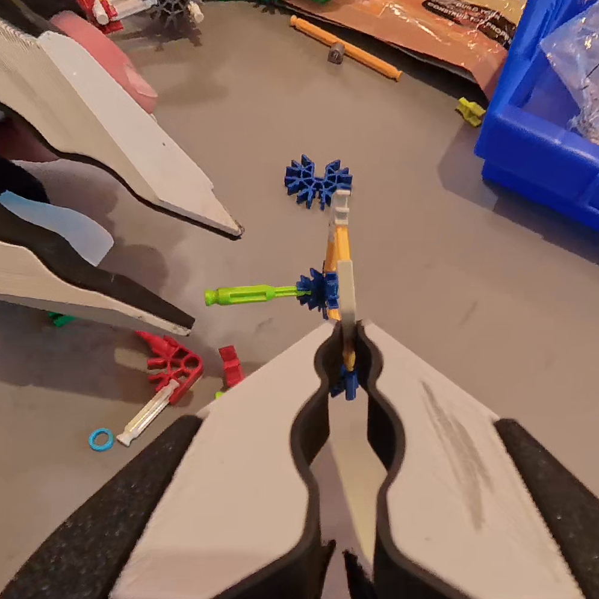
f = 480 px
<question>Of the two, point (x=74, y=478) and point (x=248, y=380), which is closest to the camera?</question>
<answer>Point (x=248, y=380) is closer to the camera.</answer>
<question>For my depth test, please say which of point (x=89, y=556) and point (x=76, y=446) is the farther object.</question>
<answer>Point (x=76, y=446) is farther.</answer>
<question>Please determine how far apart point (x=414, y=585) and point (x=248, y=380) are. I need it in millimetres.</question>
<answer>Roughly 57mm in a straight line.</answer>
<question>I want to know how far point (x=293, y=18) is from the camera. I need it in millimetres.</question>
<answer>Approximately 367mm.</answer>
<question>Is point (x=414, y=585) located more distant from the camera compared to point (x=309, y=208)?</question>
<answer>nope</answer>
